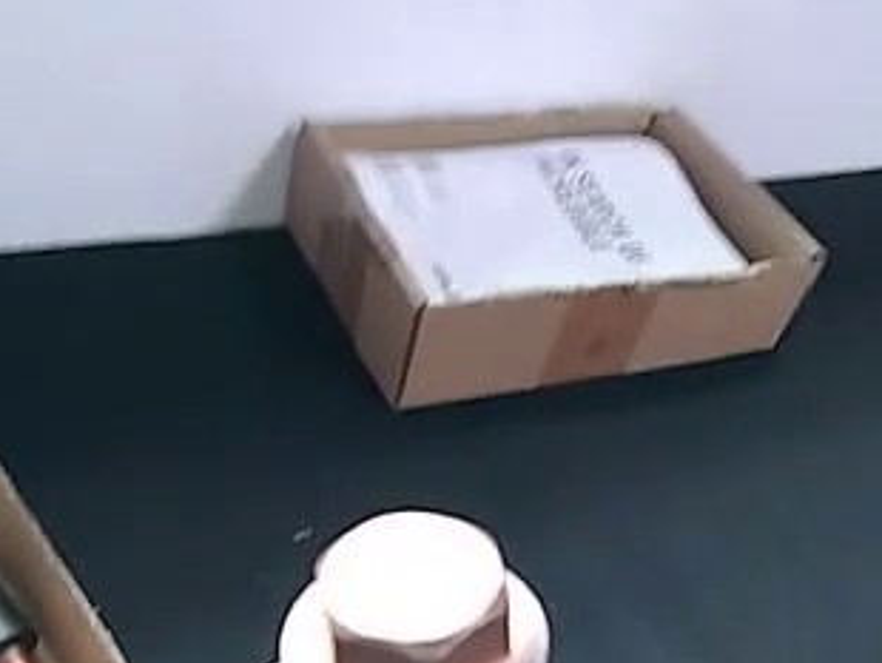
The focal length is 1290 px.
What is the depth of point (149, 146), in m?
0.477
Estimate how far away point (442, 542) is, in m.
0.116
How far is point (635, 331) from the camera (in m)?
0.511
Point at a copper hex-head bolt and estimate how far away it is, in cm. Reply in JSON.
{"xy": [413, 647], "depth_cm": 10.8}
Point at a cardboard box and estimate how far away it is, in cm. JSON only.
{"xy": [433, 354], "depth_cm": 45.6}
